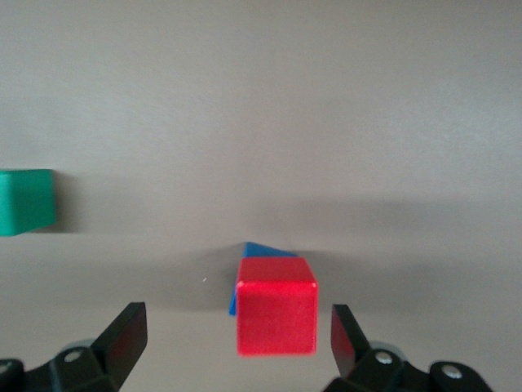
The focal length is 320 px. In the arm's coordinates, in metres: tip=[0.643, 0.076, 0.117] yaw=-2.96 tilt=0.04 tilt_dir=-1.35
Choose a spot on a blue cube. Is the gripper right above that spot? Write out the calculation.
Blue cube: pixel (258, 249)
Going straight down, the gripper lands at: (244, 294)
Offset right in the picture: about 0.008 m
Offset up in the picture: about 0.004 m
Picture right, in the arm's axes = (cos(yaw), sin(yaw)) = (cos(-2.96), sin(-2.96)) = (-0.984, -0.181)
Picture up, in the arm's axes = (-sin(yaw), cos(yaw)) = (0.181, -0.984)
Move = offset right * picture right + offset up * picture up = 0.008 * (-0.984, -0.181) + 0.004 * (0.181, -0.984) = (-0.007, -0.005) m
Target = tip + move = (0.643, 0.076) + (-0.007, -0.005) = (0.636, 0.071) m
Distance to move = sqrt((-0.007)^2 + (-0.005)^2) = 0.009 m
Lined up (within 0.02 m)? 0.009 < 0.02, so yes
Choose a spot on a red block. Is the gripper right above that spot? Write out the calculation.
Red block: pixel (276, 317)
Going straight down, the gripper lands at: (244, 294)
Offset right in the picture: about 0.019 m
Offset up in the picture: about -0.015 m
Picture right, in the arm's axes = (cos(yaw), sin(yaw)) = (cos(-2.96), sin(-2.96)) = (-0.984, -0.181)
Picture up, in the arm's axes = (-sin(yaw), cos(yaw)) = (0.181, -0.984)
Move = offset right * picture right + offset up * picture up = 0.019 * (-0.984, -0.181) + (-0.015) * (0.181, -0.984) = (-0.021, 0.011) m
Target = tip + move = (0.643, 0.076) + (-0.021, 0.011) = (0.622, 0.087) m
Distance to move = sqrt((-0.021)^2 + 0.011^2) = 0.024 m
Lined up (within 0.02 m)? 0.024 >= 0.02, so no
